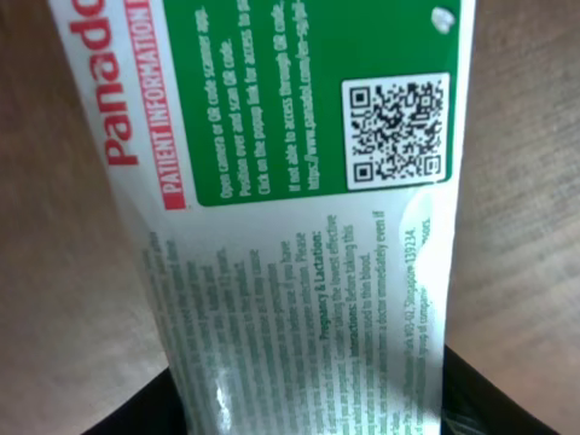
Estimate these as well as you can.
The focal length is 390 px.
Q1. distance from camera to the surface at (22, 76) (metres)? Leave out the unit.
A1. 0.075

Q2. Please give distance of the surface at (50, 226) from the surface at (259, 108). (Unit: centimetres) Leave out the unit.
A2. 5.9

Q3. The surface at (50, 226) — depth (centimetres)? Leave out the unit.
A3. 8.6

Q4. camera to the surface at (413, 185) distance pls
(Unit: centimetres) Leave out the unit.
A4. 5.7

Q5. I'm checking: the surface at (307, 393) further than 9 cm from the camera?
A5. No

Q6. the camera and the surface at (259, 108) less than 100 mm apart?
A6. Yes

